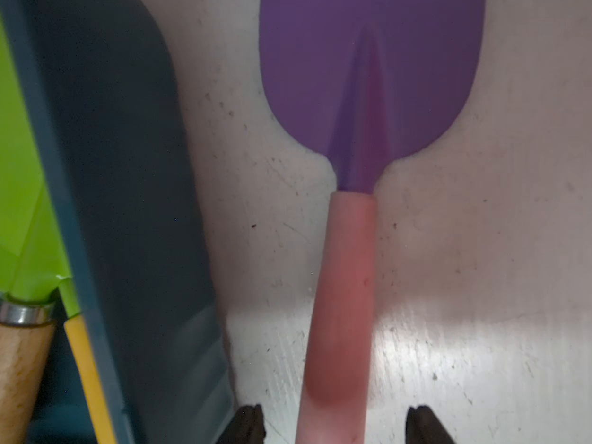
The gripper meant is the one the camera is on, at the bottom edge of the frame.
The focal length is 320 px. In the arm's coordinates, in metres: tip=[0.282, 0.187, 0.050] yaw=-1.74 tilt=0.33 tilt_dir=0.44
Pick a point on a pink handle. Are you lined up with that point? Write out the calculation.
Pink handle: at (344, 311)
Where the gripper would land: (350, 397)
Offset right in the image ≈ -0.004 m
Offset up in the image ≈ 0.027 m
Image right, in the arm's axes = (cos(yaw), sin(yaw)) = (cos(-1.74), sin(-1.74)) = (-0.168, -0.986)
Image up, in the arm's axes = (-sin(yaw), cos(yaw)) = (0.986, -0.168)
Move = offset right · image right + offset up · image up = -0.004 · (-0.168, -0.986) + 0.027 · (0.986, -0.168) = (0.027, -0.001) m
Goal = tip + move = (0.282, 0.187) + (0.027, -0.001) = (0.309, 0.186) m
Distance to move = √(0.027² + (-0.001)²) = 0.027 m
Lined up (within 0.02 m)? 0.027 ≥ 0.02, so no
